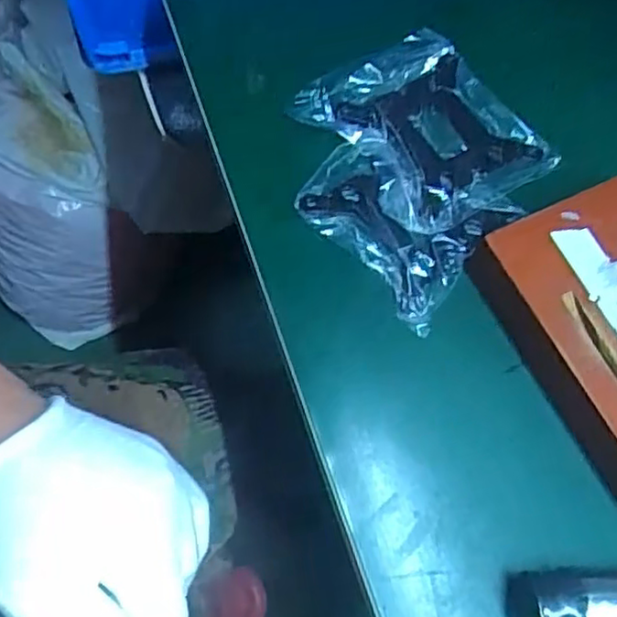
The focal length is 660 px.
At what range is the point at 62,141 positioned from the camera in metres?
0.820

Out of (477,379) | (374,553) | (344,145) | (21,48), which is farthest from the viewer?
(21,48)

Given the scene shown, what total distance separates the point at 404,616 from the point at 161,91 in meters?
0.420

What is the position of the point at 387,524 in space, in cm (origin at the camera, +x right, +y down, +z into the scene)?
(3.6, 9.8, 29.9)

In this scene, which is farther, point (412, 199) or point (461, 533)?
point (412, 199)

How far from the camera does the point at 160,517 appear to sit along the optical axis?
0.904ft

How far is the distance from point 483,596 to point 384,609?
44mm

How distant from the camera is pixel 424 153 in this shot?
0.371m

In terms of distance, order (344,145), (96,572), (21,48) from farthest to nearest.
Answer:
(21,48) > (344,145) > (96,572)

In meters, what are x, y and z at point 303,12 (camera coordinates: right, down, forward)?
(-0.004, -0.207, 0.462)

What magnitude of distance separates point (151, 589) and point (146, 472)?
46mm

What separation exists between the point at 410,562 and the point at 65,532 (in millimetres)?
146

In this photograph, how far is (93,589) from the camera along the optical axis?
0.835ft

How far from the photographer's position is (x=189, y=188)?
80.8 centimetres

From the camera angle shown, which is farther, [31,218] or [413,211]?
[31,218]

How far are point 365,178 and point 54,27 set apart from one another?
512 millimetres

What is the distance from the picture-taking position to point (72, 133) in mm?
807

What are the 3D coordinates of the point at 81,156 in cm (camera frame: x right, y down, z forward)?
(-28.3, -18.8, 82.0)

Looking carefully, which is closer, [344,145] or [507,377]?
[507,377]

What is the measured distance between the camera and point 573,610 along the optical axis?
0.852 ft

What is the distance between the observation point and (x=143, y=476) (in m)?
0.278

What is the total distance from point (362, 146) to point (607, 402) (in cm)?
18.1

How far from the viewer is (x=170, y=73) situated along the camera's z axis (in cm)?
50.4
